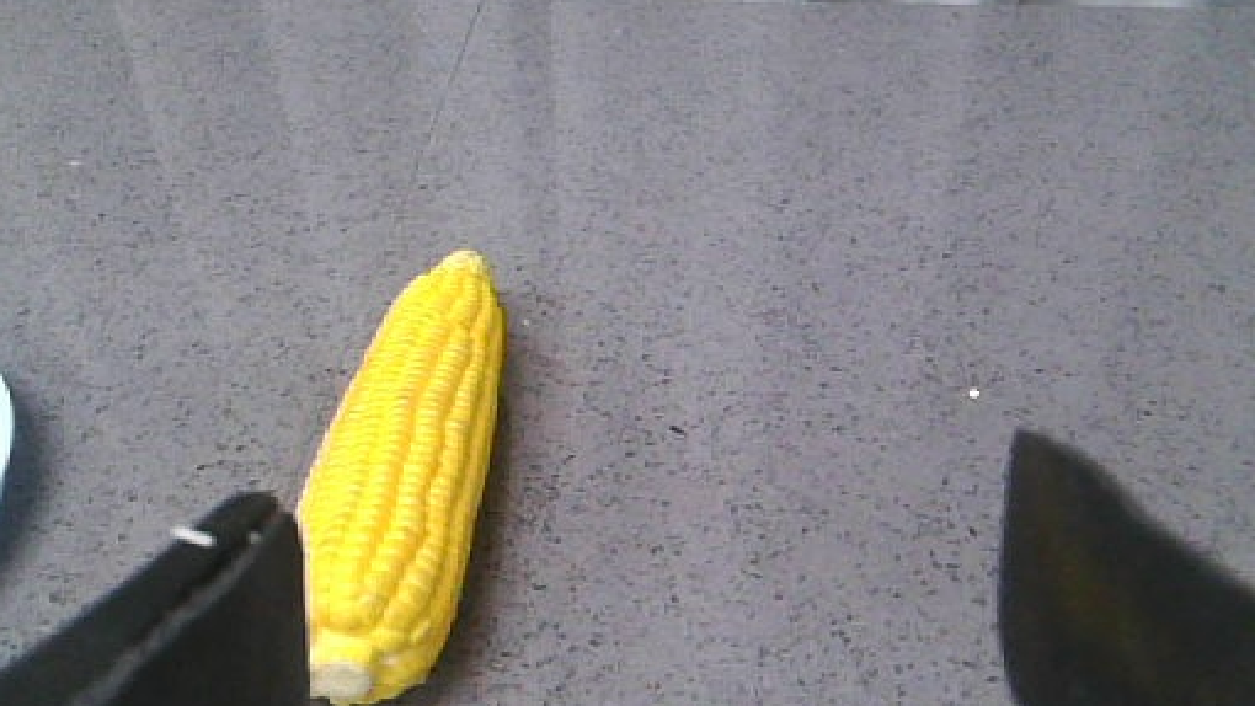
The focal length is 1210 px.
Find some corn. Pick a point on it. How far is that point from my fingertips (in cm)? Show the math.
Where the fingertips would meet: pixel (667, 572), depth ≈ 11.7 cm
Corn: pixel (394, 483), depth ≈ 33.0 cm
Ahead = object depth - fingertip depth = 33.0 - 11.7 = 21.3 cm
Right of the fingertips ≈ -6.9 cm
Down from the fingertips ≈ 3.4 cm
Total distance = sqrt(ahead^2 + right^2 + down^2) = sqrt(21.3^2 + (-6.9)^2 + 3.4^2) = 22.6 cm
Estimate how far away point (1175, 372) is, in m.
0.436
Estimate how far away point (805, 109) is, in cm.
59.8
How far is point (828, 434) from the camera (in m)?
0.410
